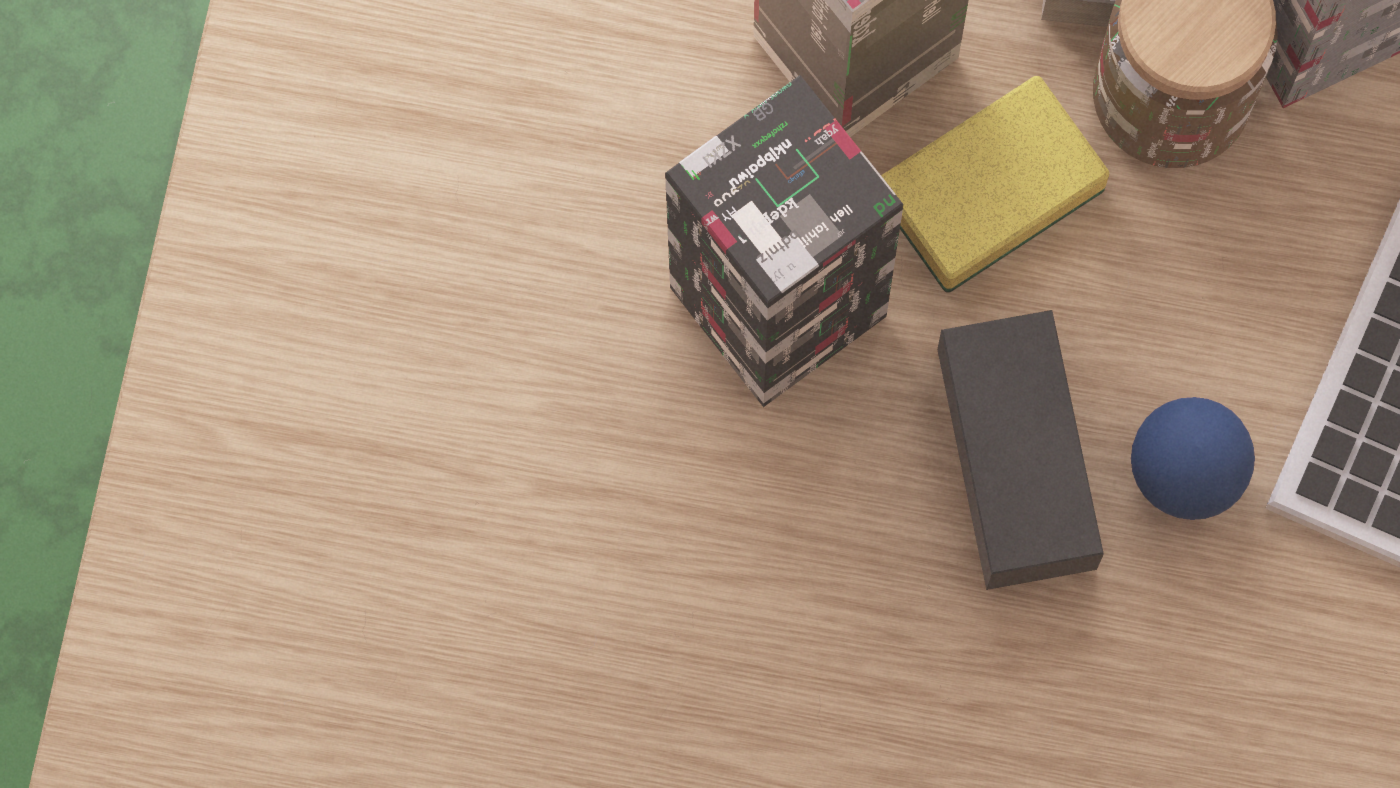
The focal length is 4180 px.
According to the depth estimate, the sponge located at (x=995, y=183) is 6.4 feet from the camera.
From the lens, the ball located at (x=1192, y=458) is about 6.2 feet away.
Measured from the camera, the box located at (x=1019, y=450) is 6.3 feet away.
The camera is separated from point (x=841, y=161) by 5.9 feet.
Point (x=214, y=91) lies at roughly 6.6 feet from the camera.
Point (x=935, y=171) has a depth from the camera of 6.4 feet.
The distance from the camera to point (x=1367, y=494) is 6.4 feet.
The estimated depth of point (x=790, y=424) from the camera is 6.4 feet.
